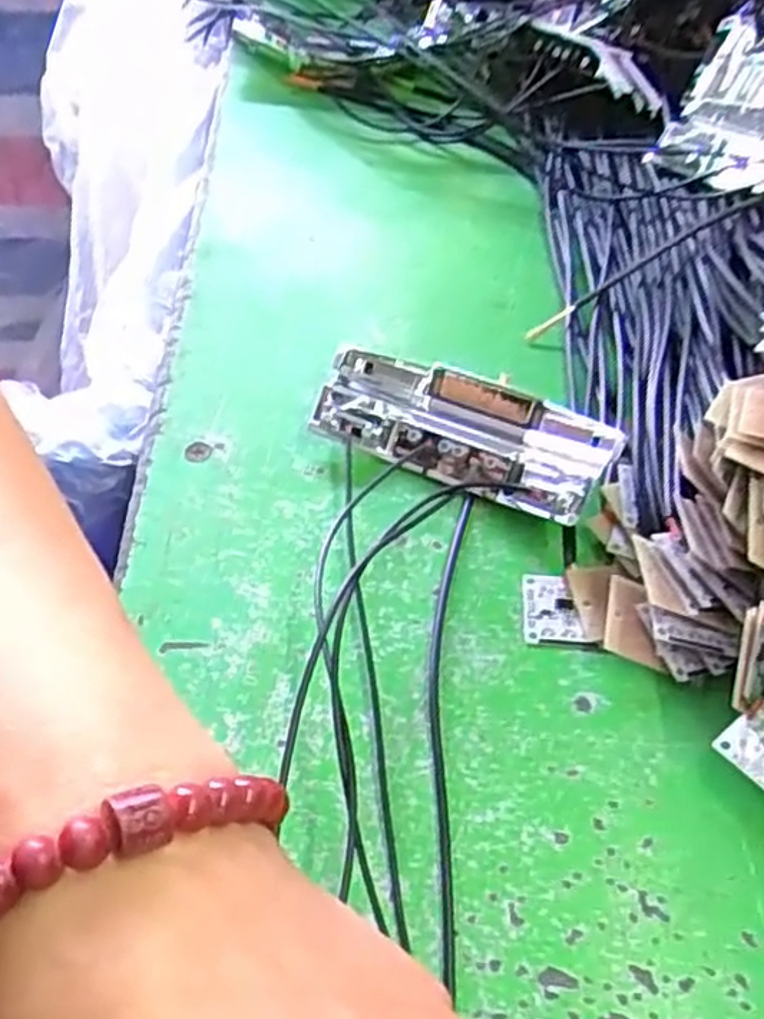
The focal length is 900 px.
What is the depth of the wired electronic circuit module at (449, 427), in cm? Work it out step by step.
Edges: (329, 379), (601, 482)
Physical span ≈ 9.7 cm
Span in pixels = sqrt((601 - 329)^2 + (482 - 379)^2) = 291 px
Depth = focal length * physical span / span in pixels = 900 * 9.7 / 291 = 30.0 cm
